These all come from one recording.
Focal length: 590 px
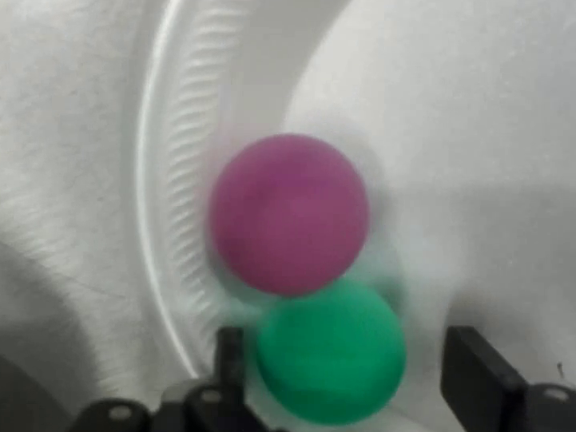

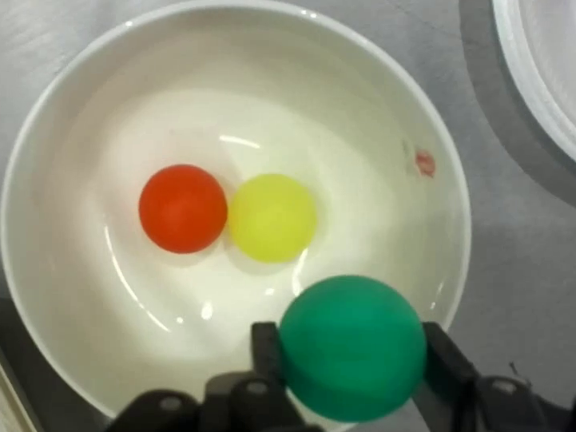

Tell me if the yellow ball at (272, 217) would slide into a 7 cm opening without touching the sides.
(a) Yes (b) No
(a) Yes
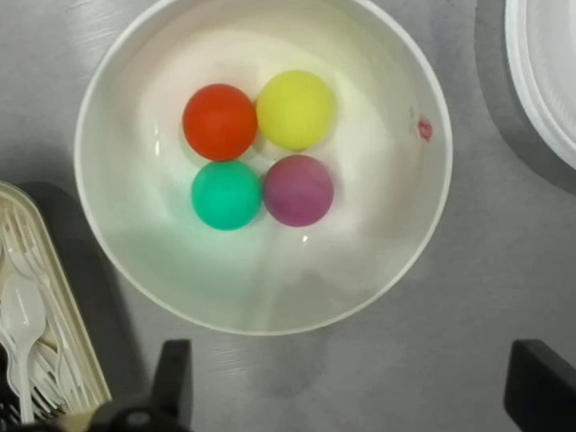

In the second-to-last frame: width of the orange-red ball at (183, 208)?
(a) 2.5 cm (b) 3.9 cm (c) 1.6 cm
(b) 3.9 cm
